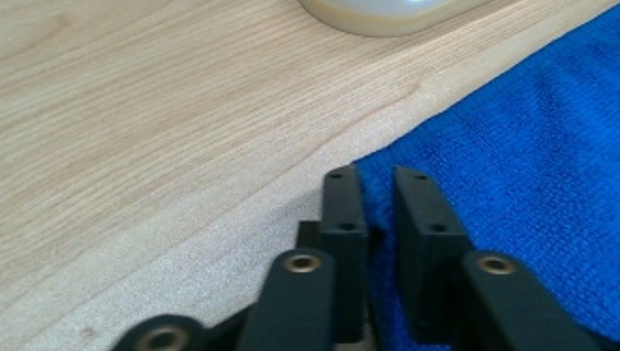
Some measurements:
How much farther off is the surface at (x=275, y=91) than the surface at (x=408, y=224) (centimeters)? A rough figure will do. Answer: 6cm more distance.
How far away from the viewer does the surface at (x=123, y=288) sit (centimeters)? A rough figure will do. Answer: Depth: 10cm.
What distance is the surface at (x=21, y=147) from the camera at (centimeters)? A rough figure will do. Answer: About 13cm.
